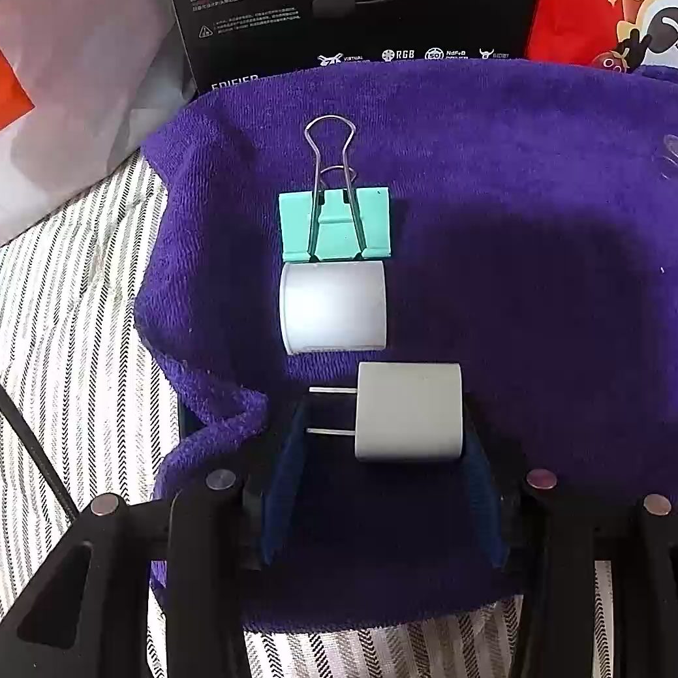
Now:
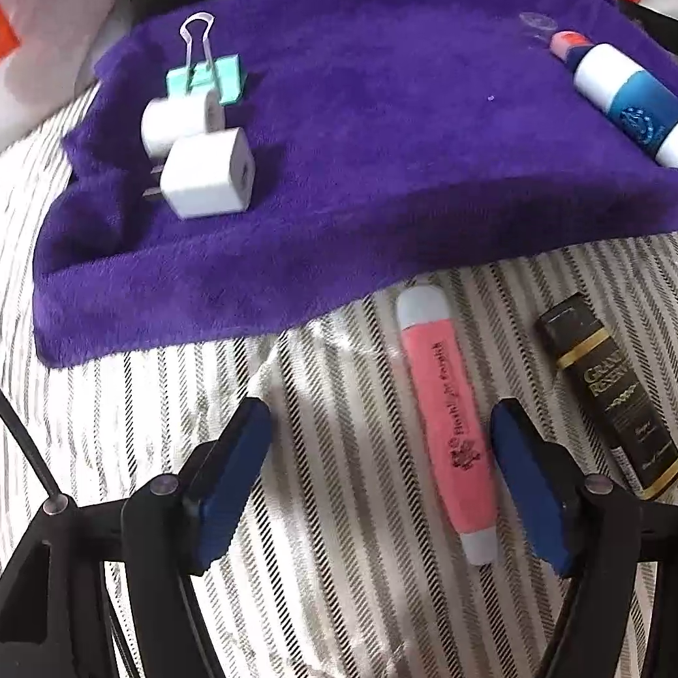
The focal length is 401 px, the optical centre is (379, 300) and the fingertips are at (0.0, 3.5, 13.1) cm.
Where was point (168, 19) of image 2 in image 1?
[253, 92]
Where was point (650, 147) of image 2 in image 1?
out of view
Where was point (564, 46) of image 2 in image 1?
out of view
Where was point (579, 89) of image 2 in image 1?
out of view
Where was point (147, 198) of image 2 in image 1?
[310, 436]
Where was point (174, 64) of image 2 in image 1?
[288, 181]
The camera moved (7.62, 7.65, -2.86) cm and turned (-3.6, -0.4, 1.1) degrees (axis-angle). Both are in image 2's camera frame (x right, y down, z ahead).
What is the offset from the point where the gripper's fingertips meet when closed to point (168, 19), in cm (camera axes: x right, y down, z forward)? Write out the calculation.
In image 1: (253, 92)
Lens distortion: too large to triangulate
Estimated depth ≈ 18.5 cm
Right of the camera ≈ -13.7 cm
Down from the camera ≈ -18.2 cm
Offset = (right, down, depth) − fingertips = (-13.7, -18.2, 18.5) − (0.0, 3.5, 13.1) = (-13.7, -21.7, 5.4) cm
Between the fingers? no
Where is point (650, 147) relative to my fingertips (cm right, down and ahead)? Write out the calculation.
In image 1: out of view, so can't triangulate
Estimated depth ≈ 15.6 cm
Right of the camera ≈ 13.6 cm
Down from the camera ≈ -7.7 cm
Offset = (right, down, depth) − fingertips = (13.6, -7.7, 15.6) − (0.0, 3.5, 13.1) = (13.6, -11.2, 2.5) cm
Between the fingers? no
